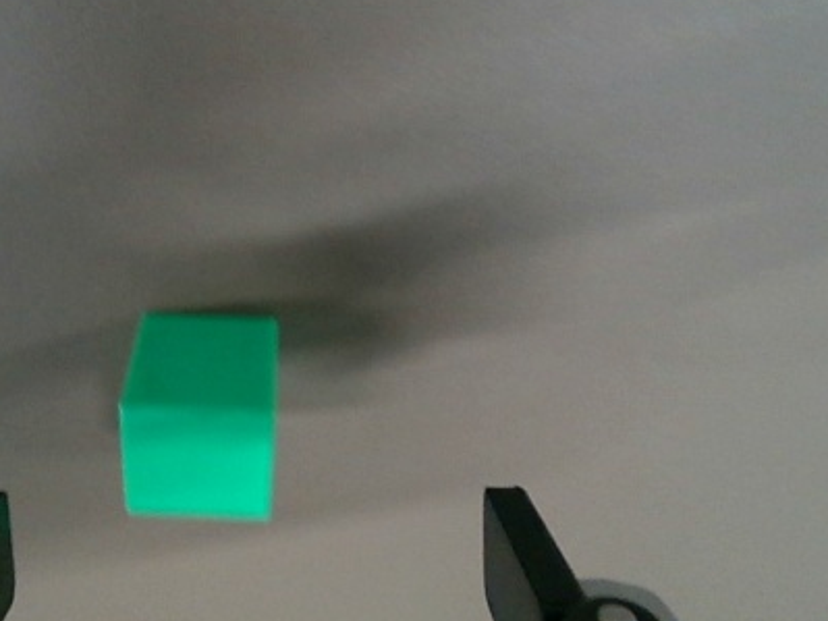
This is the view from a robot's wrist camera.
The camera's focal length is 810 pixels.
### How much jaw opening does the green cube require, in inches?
1.4

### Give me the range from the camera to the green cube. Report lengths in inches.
7.8

